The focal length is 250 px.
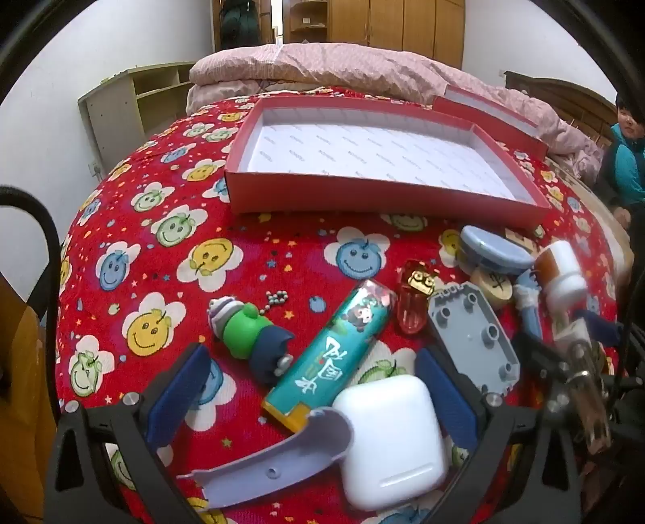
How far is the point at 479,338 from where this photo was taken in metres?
0.11

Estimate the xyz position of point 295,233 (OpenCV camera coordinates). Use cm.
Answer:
(-1.1, -2.6, 15.1)

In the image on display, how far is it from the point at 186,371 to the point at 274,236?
9.5 centimetres

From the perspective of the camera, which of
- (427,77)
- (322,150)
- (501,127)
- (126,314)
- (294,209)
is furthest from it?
(427,77)

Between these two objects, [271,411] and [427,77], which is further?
[427,77]

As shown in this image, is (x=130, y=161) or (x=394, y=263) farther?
(x=130, y=161)

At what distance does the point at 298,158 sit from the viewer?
198 millimetres

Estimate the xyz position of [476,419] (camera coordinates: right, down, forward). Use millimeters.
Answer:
(53, 46, 56)

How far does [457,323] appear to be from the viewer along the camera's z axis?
0.11 m

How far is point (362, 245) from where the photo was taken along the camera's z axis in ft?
0.48

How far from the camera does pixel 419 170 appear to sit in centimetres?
19.7

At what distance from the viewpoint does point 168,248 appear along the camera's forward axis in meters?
0.14

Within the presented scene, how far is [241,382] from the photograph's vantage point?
10.1cm

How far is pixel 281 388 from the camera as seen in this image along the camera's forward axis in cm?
9.2

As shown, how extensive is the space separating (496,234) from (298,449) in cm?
19.1

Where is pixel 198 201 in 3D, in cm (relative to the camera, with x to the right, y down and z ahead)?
(-8.7, -5.6, 16.9)

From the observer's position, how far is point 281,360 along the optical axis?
0.10 meters

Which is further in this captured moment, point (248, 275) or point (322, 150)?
point (322, 150)

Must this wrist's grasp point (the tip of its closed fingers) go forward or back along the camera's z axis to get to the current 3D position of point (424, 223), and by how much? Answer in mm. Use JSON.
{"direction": "forward", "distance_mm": 29}

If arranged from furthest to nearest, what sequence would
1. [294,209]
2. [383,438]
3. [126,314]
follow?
[294,209], [126,314], [383,438]

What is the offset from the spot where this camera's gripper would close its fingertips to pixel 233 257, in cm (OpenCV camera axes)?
(-4.6, -4.5, 0.9)

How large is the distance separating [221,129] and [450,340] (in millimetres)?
303

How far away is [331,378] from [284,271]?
0.209 ft

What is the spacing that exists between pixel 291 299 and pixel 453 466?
0.12m

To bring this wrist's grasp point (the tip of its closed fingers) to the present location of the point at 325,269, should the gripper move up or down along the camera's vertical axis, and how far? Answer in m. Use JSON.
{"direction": "up", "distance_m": 0.038}

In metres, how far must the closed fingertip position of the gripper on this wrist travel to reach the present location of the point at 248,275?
0.05

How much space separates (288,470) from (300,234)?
126 millimetres
